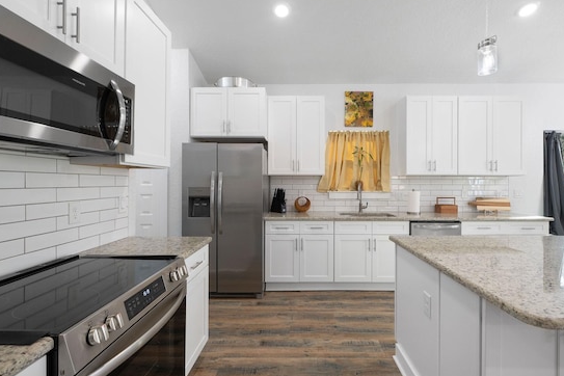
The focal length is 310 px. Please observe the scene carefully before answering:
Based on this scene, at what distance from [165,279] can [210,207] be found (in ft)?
6.74

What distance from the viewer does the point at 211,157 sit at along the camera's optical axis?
3.46 m

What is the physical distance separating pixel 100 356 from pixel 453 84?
187 inches

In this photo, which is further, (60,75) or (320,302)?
(320,302)

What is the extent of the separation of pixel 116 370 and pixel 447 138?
4000 mm

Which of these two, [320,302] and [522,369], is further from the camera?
[320,302]

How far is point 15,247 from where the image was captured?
54.6 inches

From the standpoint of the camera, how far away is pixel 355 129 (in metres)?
4.25

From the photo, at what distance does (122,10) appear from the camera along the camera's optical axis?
1667mm

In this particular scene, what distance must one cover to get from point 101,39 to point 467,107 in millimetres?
3936

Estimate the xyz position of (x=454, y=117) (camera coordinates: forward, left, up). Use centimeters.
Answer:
(378, -218, 88)

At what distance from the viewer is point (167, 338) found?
4.72 feet

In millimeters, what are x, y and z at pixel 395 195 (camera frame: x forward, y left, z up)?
(4204, -1577, -107)

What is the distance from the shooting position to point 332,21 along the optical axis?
314 centimetres

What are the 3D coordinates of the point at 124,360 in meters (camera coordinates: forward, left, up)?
(1.05, 0.52, -0.57)

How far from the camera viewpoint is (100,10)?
1485mm

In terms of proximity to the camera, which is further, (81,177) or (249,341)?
(249,341)

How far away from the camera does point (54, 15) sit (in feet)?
3.95

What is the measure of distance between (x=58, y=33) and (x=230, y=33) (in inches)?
95.5

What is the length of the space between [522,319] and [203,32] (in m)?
3.59

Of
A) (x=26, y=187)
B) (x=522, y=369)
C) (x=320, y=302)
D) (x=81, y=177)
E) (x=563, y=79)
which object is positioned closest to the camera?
(x=522, y=369)

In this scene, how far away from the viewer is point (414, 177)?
4.16 meters

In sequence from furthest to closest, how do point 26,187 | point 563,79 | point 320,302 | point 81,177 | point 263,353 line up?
point 563,79 > point 320,302 > point 263,353 > point 81,177 > point 26,187
